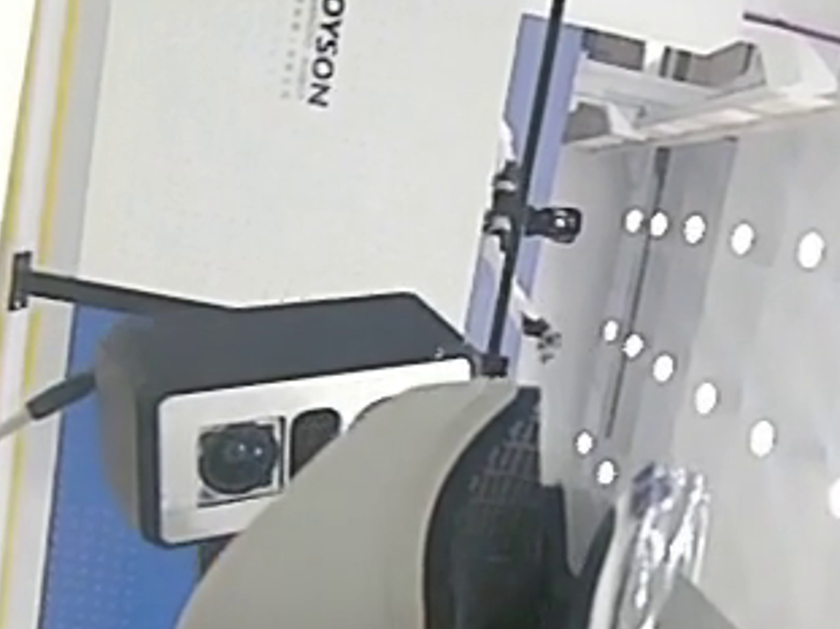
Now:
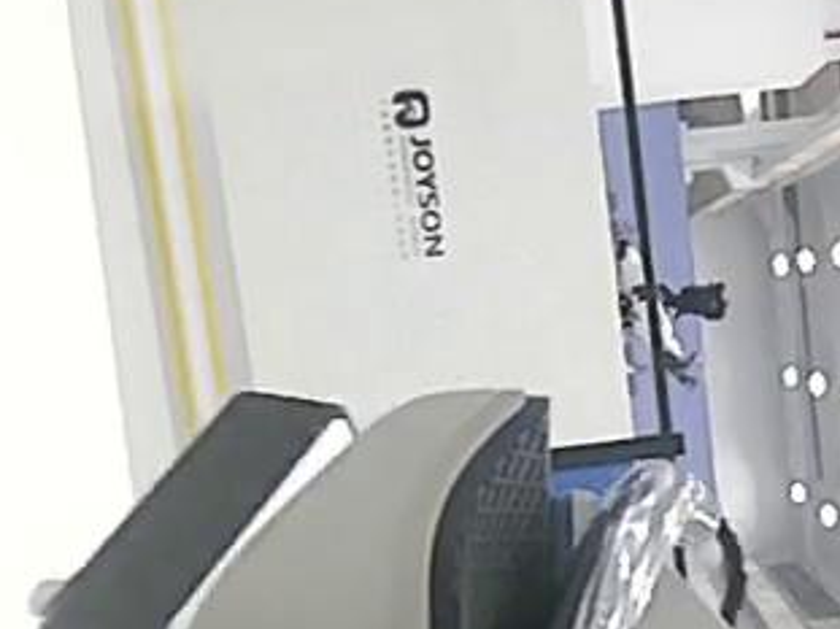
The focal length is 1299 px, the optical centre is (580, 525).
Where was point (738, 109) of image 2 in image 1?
[641, 56]
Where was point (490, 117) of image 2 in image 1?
out of view
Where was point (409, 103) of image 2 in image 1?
out of view
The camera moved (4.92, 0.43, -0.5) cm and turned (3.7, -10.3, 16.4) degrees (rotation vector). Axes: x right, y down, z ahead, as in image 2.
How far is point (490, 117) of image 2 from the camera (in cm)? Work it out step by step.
Same point in image 1: out of view, so can't triangulate
Estimated depth ≈ 290.0 cm
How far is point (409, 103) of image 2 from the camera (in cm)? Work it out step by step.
Same point in image 1: out of view, so can't triangulate
Estimated depth ≈ 289.3 cm
